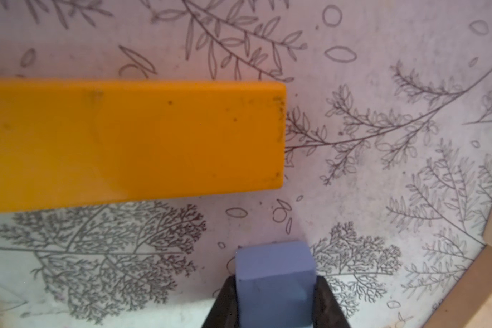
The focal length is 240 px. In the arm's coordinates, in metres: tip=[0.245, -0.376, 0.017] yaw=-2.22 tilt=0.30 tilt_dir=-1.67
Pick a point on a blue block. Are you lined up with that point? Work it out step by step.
Blue block: pixel (274, 272)
Spot straight below the gripper: (277, 284)
Gap right in the picture ≈ -0.003 m
Gap up in the picture ≈ 0.016 m
Picture right, in the arm's axes = (cos(yaw), sin(yaw)) = (cos(-2.22), sin(-2.22)) = (-0.605, -0.797)
Picture up, in the arm's axes = (-sin(yaw), cos(yaw)) = (0.797, -0.605)
Move = gap right × picture right + gap up × picture up = -0.003 × (-0.605, -0.797) + 0.016 × (0.797, -0.605) = (0.015, -0.007) m
New position = tip + move = (0.245, -0.376) + (0.015, -0.007) = (0.260, -0.383) m
Distance to move = √(0.015² + (-0.007)²) = 0.017 m
Lined up (within 0.02 m)? 0.017 < 0.02, so yes
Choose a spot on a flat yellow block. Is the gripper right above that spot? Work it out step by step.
Flat yellow block: pixel (111, 142)
Spot straight below the gripper: (277, 284)
Gap right in the picture ≈ -0.044 m
Gap up in the picture ≈ 0.061 m
Picture right, in the arm's axes = (cos(yaw), sin(yaw)) = (cos(-2.22), sin(-2.22)) = (-0.605, -0.797)
Picture up, in the arm's axes = (-sin(yaw), cos(yaw)) = (0.797, -0.605)
Move = gap right × picture right + gap up × picture up = -0.044 × (-0.605, -0.797) + 0.061 × (0.797, -0.605) = (0.075, -0.002) m
New position = tip + move = (0.245, -0.376) + (0.075, -0.002) = (0.320, -0.378) m
Distance to move = √(0.075² + (-0.002)²) = 0.075 m
Lined up (within 0.02 m)? 0.075 ≥ 0.02, so no
